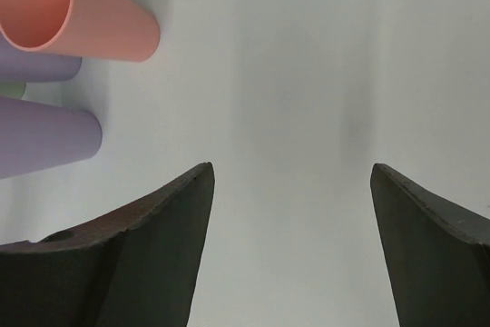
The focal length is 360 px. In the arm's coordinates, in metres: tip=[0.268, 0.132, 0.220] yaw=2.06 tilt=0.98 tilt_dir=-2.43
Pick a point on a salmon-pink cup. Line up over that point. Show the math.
Salmon-pink cup: pixel (57, 10)
Where the gripper would land: (359, 159)
Error right in the image ~ -0.277 m
Error up in the image ~ 0.146 m
Image right, in the arm's axes = (cos(yaw), sin(yaw)) = (cos(2.06), sin(2.06)) = (-0.470, 0.883)
Image up, in the arm's axes = (-sin(yaw), cos(yaw)) = (-0.883, -0.470)
Move = error right * image right + error up * image up = -0.277 * (-0.470, 0.883) + 0.146 * (-0.883, -0.470) = (0.001, -0.313) m
New position = tip + move = (0.268, 0.132) + (0.001, -0.313) = (0.269, -0.181) m
Length of the move = sqrt(0.001**2 + (-0.313)**2) = 0.313 m
Lined up already (within 0.02 m)? 0.313 >= 0.02, so no
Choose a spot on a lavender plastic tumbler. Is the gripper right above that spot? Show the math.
Lavender plastic tumbler: pixel (43, 137)
Where the gripper would land: (359, 159)
Error right in the image ~ -0.294 m
Error up in the image ~ 0.023 m
Image right, in the arm's axes = (cos(yaw), sin(yaw)) = (cos(2.06), sin(2.06)) = (-0.470, 0.883)
Image up, in the arm's axes = (-sin(yaw), cos(yaw)) = (-0.883, -0.470)
Move = error right * image right + error up * image up = -0.294 * (-0.470, 0.883) + 0.023 * (-0.883, -0.470) = (0.118, -0.270) m
New position = tip + move = (0.268, 0.132) + (0.118, -0.270) = (0.386, -0.138) m
Length of the move = sqrt(0.118**2 + (-0.270)**2) = 0.295 m
Lined up (within 0.02 m)? 0.295 >= 0.02, so no
